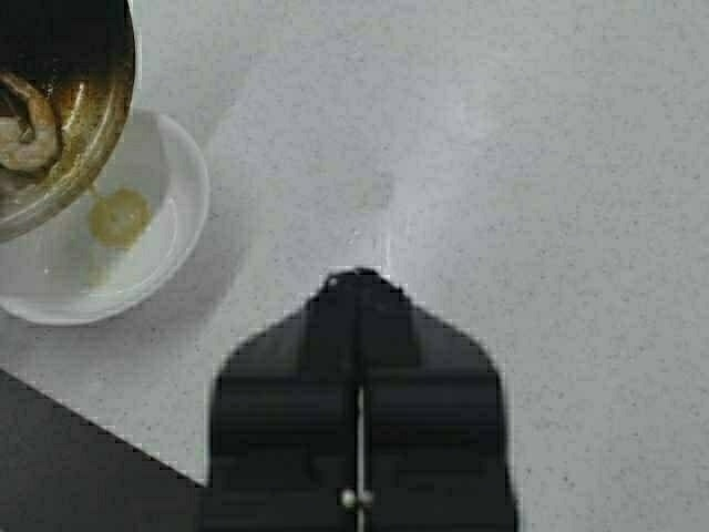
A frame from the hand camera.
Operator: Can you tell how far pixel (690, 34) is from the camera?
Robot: 47.5 cm
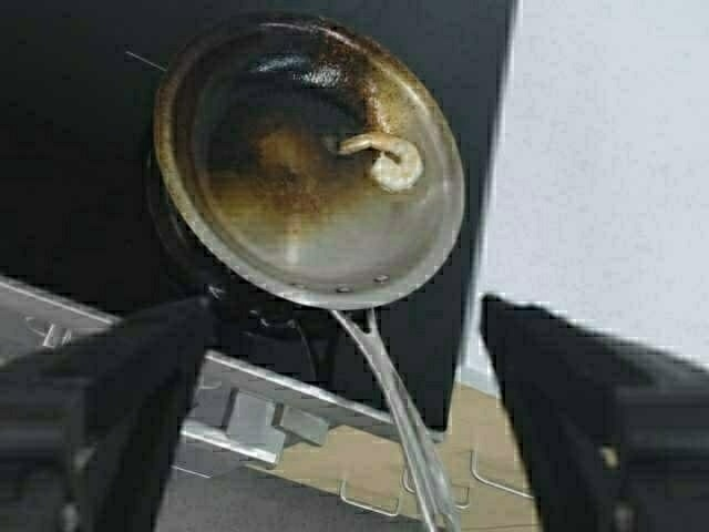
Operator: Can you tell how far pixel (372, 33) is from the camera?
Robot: 56.5 cm
